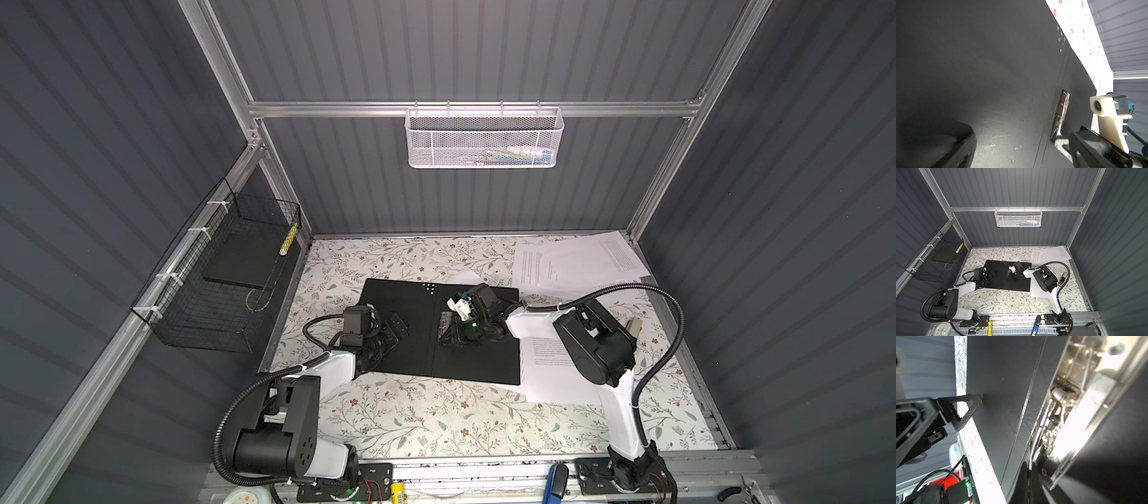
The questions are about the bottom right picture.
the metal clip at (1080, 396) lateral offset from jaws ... 3 cm to the right
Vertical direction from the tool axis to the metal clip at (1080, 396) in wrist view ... up
